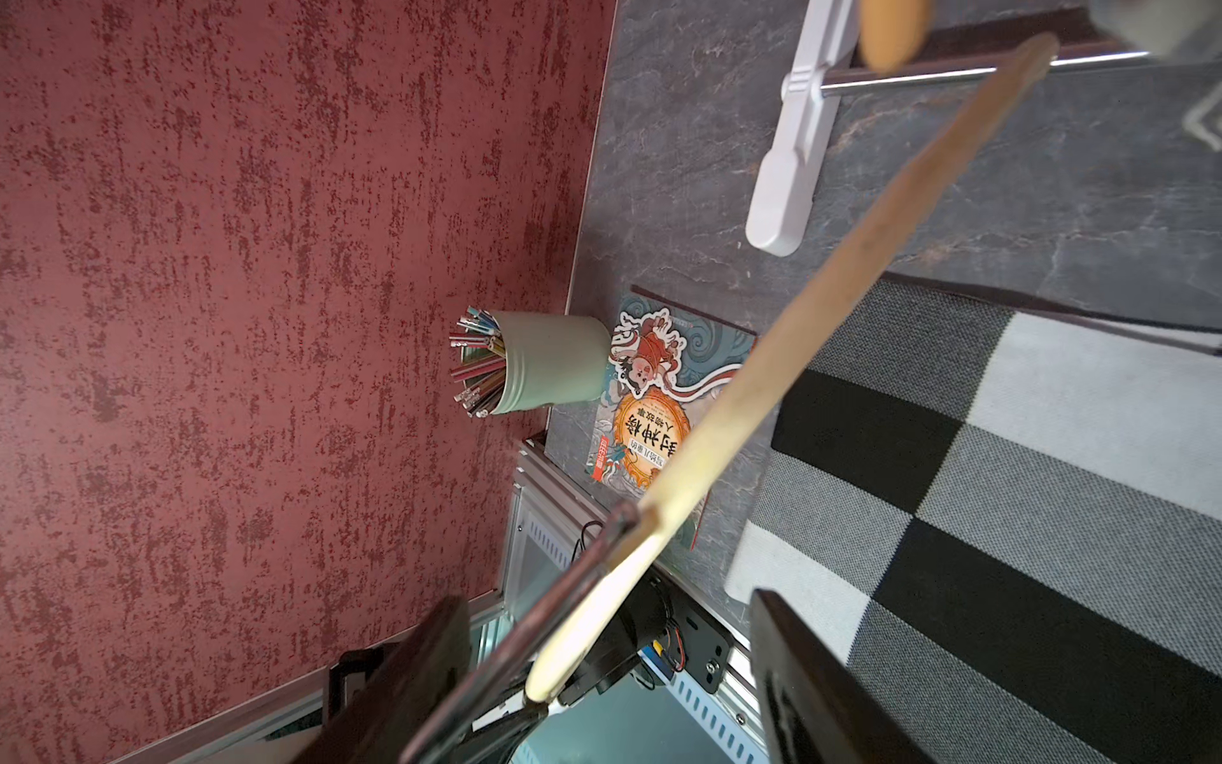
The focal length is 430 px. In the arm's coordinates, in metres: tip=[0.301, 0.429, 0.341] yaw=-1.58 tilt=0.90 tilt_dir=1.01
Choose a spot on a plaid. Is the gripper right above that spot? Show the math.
Plaid: at (986, 523)
Spot straight below the gripper: (928, 439)
Offset right in the picture ≈ 0.033 m
Offset up in the picture ≈ -0.050 m
Picture right, in the arm's axes = (cos(yaw), sin(yaw)) = (cos(-1.58), sin(-1.58)) = (-0.009, -1.000)
Picture up, in the arm's axes = (-sin(yaw), cos(yaw)) = (1.000, -0.009)
Move = offset right · picture right + offset up · picture up = 0.033 · (-0.009, -1.000) + (-0.050) · (1.000, -0.009) = (-0.050, -0.033) m
New position = tip + move = (0.301, 0.429) + (-0.050, -0.033) = (0.251, 0.396) m
Distance to move = √((-0.050)² + (-0.033)²) = 0.060 m
Lined up (within 0.02 m)? 0.060 ≥ 0.02, so no
